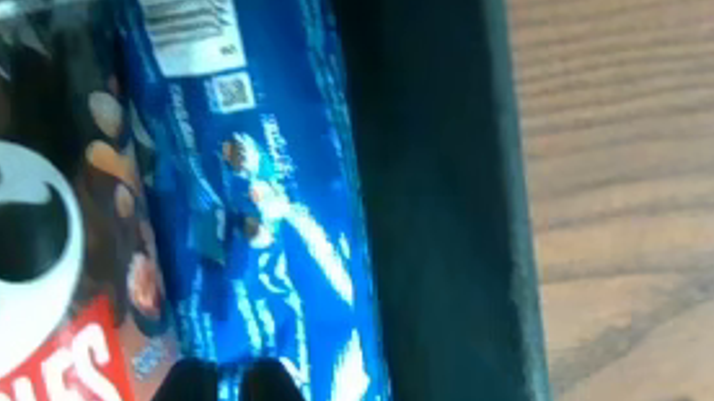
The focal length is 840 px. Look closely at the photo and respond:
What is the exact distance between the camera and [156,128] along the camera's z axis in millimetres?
161

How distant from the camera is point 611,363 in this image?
0.233 m

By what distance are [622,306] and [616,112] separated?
0.165ft

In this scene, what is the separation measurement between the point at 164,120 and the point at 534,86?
0.304ft

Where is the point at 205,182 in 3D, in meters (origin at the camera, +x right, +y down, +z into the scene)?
(-0.031, -0.004, 0.166)

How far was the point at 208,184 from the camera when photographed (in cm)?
16.7

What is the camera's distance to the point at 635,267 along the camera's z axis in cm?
22.9

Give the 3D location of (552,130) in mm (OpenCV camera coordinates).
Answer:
(46, -17, 212)

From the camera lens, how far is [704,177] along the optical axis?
229mm

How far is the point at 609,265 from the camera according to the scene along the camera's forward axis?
0.741 ft

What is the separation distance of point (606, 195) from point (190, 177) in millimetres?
109

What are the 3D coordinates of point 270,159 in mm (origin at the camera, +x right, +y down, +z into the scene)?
(-18, -8, 168)

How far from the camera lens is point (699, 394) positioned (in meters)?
0.244

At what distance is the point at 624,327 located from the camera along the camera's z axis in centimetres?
23.2

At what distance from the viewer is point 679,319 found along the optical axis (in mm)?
237

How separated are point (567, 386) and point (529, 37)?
0.090 metres
